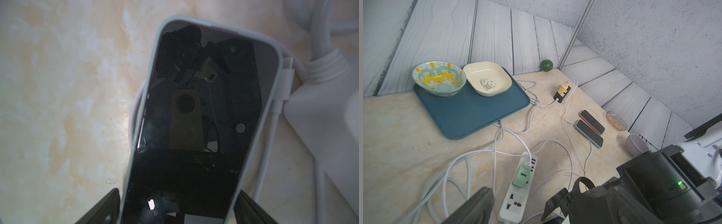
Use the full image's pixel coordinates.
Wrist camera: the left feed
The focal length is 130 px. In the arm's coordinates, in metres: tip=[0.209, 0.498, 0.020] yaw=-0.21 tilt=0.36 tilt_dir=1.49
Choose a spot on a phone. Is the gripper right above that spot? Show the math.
Phone: at (194, 170)
Going straight down, the gripper lands at: (178, 189)
Gap right in the image ≈ 0.011 m
Gap up in the image ≈ 0.020 m
Image right, in the arm's axes = (cos(yaw), sin(yaw)) = (cos(-0.21), sin(-0.21)) = (0.978, -0.208)
Image up, in the arm's axes = (-sin(yaw), cos(yaw)) = (0.208, 0.978)
Move = gap right · image right + gap up · image up = 0.011 · (0.978, -0.208) + 0.020 · (0.208, 0.978) = (0.015, 0.017) m
New position = tip + move = (0.209, 0.498) + (0.015, 0.017) = (0.224, 0.515) m
Length of the move = √(0.015² + 0.017²) = 0.023 m
Lined up (within 0.02 m)? 0.023 ≥ 0.02, so no
